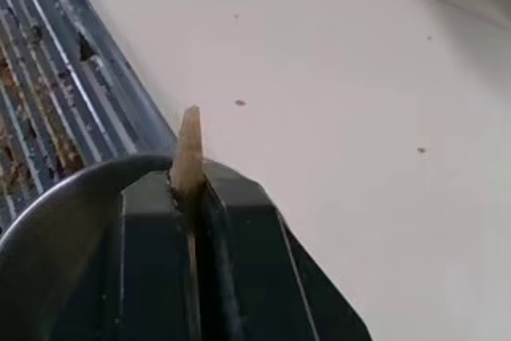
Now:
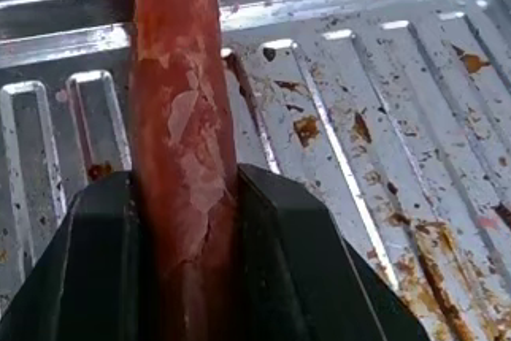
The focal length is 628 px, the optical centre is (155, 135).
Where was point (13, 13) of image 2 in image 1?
out of view
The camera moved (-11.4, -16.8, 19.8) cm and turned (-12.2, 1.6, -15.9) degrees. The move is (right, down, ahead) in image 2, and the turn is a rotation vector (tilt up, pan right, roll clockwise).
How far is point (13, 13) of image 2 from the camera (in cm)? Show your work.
Match in image 1: out of view, so can't triangulate
Depth ≈ 11.8 cm
